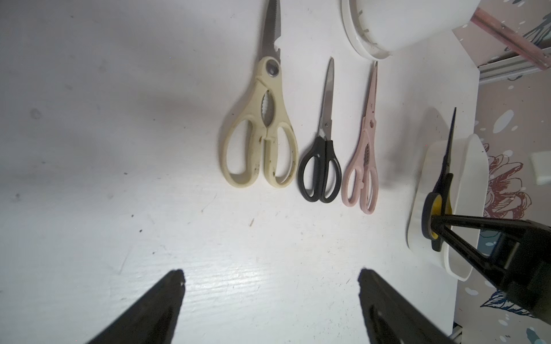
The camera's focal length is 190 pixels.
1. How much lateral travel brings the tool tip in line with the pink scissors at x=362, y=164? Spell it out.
Right thirteen centimetres
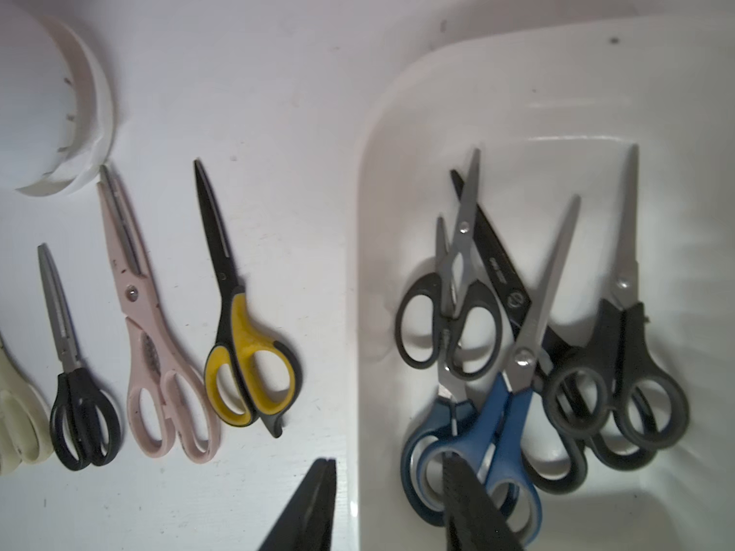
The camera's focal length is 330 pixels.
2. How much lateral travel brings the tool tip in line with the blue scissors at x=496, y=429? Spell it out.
Right six centimetres
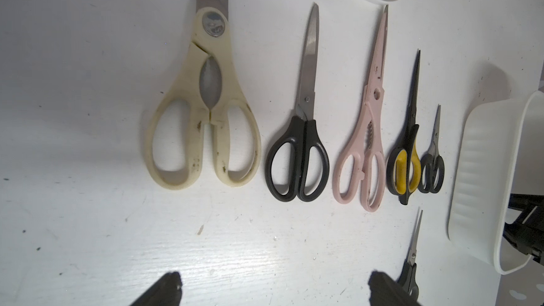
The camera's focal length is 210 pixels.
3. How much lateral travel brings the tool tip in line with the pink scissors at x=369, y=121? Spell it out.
Right ten centimetres
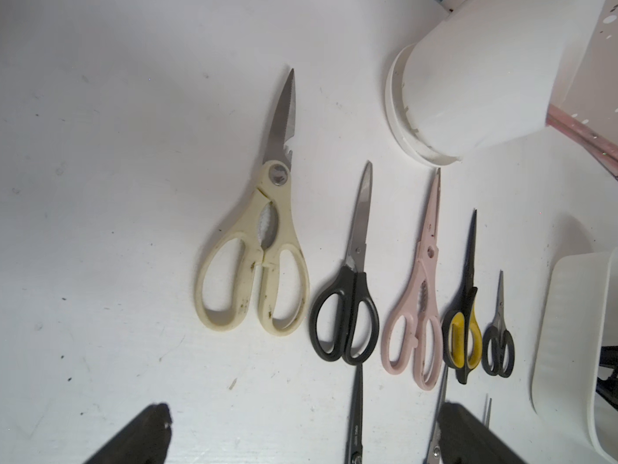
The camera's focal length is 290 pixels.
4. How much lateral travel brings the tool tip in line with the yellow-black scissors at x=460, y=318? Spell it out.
Right sixteen centimetres
